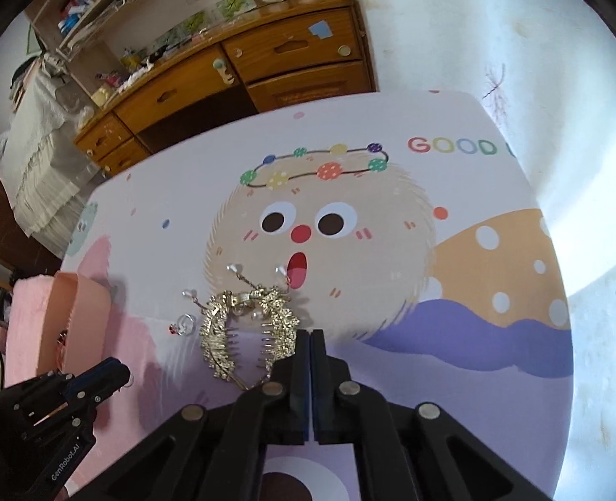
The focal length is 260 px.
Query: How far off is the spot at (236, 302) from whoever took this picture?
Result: Approximately 16.5 cm.
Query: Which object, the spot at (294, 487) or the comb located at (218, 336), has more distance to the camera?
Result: The comb located at (218, 336) is deeper.
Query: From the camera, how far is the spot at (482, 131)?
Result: Close to 17.9 cm.
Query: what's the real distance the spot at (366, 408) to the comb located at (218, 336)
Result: Around 12.7 cm, point to point.
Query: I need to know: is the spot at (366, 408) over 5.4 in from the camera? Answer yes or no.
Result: No
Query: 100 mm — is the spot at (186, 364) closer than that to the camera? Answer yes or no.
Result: No
